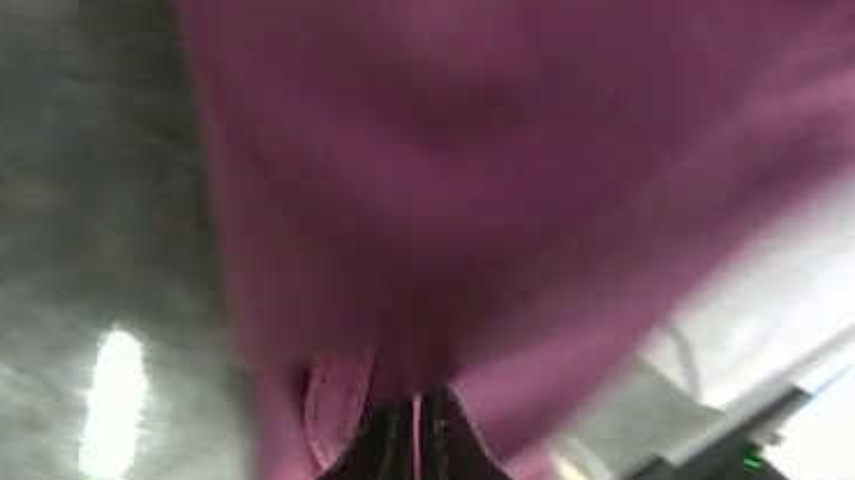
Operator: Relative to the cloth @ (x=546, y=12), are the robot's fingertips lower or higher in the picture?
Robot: lower
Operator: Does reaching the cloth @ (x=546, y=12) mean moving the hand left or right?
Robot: right
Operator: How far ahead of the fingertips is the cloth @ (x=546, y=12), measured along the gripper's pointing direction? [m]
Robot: around 0.028 m
